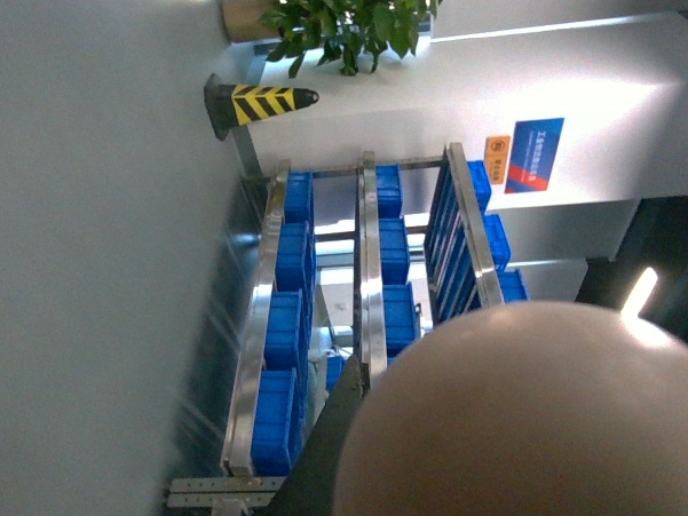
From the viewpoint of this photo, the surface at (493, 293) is 1954 millimetres away.
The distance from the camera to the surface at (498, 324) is 80 millimetres.
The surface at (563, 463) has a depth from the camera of 62 millimetres.
